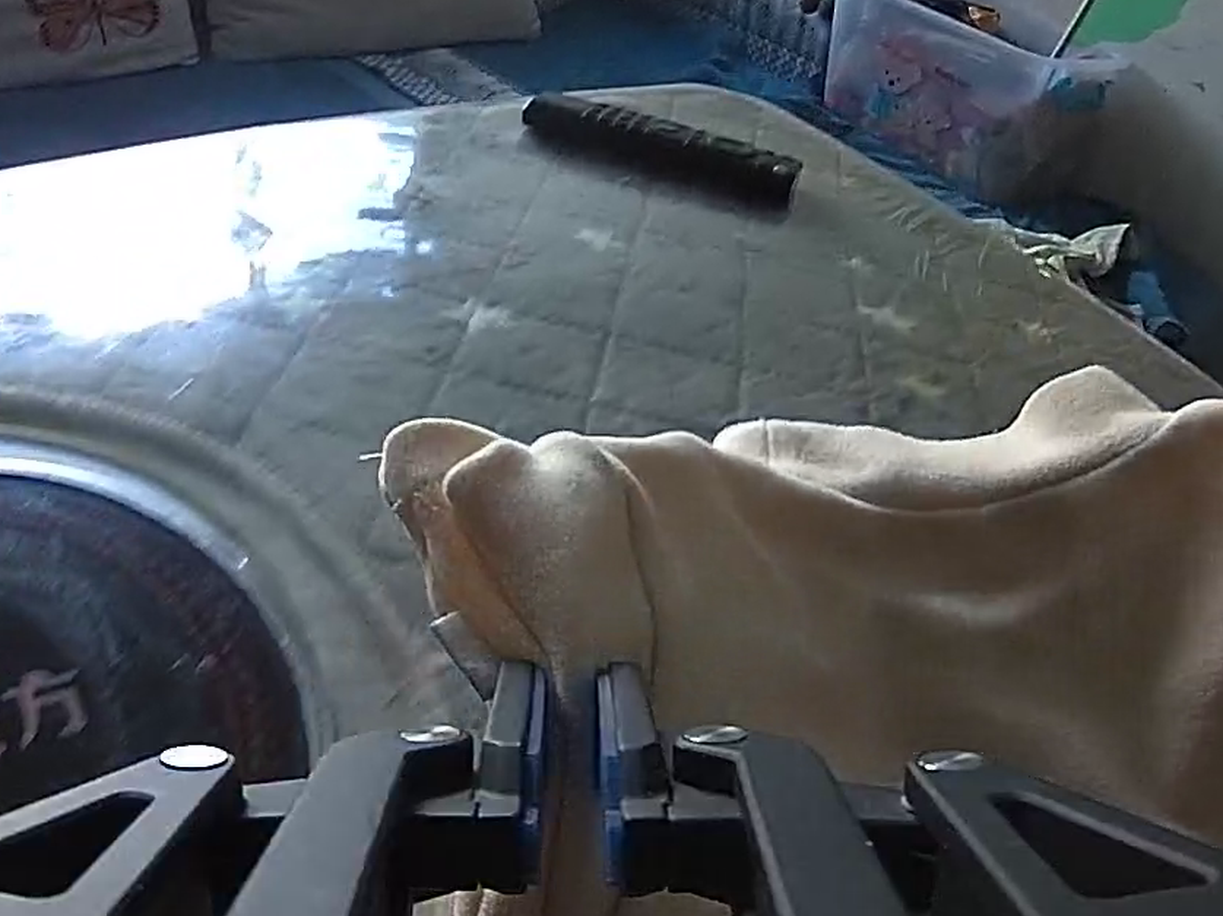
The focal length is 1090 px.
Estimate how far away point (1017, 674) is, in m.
0.19
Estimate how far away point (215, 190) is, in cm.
50.5
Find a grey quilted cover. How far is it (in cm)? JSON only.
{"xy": [298, 289], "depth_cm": 44.2}
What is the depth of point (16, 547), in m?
0.30
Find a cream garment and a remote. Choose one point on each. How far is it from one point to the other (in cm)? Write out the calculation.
Cream garment: pixel (1184, 612), depth: about 19.1 cm
Remote: pixel (655, 145), depth: about 60.8 cm
Gap in the image plane: about 21.1 cm
Depth gap = 60.8 - 19.1 = 41.7 cm
Total distance = sqrt(gap in the image plane^2 + depth gap^2) = sqrt(21.1^2 + 41.7^2) = 46.7 cm
